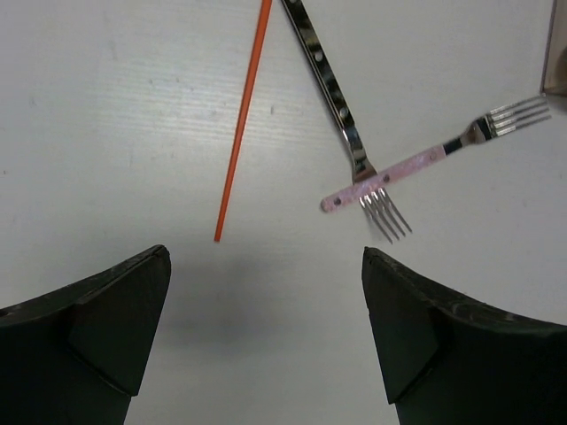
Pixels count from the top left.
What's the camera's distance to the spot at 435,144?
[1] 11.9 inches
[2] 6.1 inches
1
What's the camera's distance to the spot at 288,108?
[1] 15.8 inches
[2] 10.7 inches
2
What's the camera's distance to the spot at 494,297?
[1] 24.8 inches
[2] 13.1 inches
2
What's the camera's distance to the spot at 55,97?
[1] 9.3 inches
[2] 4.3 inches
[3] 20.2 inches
1
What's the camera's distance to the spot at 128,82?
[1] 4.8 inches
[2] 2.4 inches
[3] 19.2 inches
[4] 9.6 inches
4
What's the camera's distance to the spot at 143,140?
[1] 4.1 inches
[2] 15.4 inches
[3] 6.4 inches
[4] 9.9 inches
4
